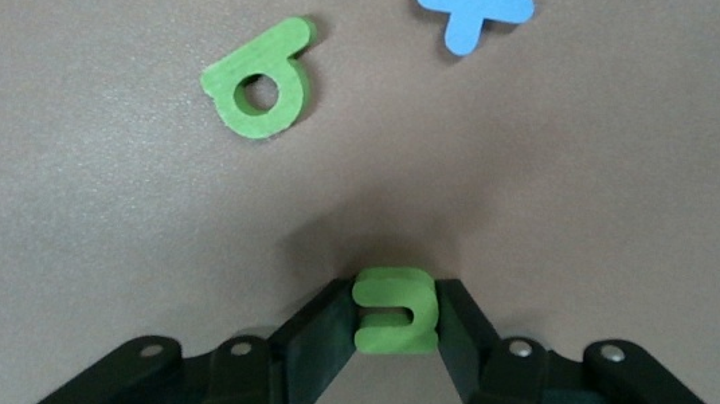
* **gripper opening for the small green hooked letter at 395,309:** 2.2 cm.
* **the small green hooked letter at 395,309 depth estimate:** 15.1 cm.
